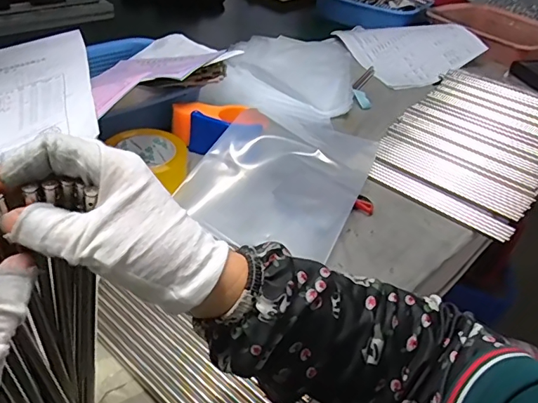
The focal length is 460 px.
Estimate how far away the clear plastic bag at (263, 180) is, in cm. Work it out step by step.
Opposite edges: (196, 163), (349, 214)
Physical span: about 22.2 cm
Span in pixels = sqrt((349 - 196)^2 + (214 - 163)^2) = 161 px
Depth = focal length * physical span / span in pixels = 460 * 22.2 / 161 = 63.4 cm
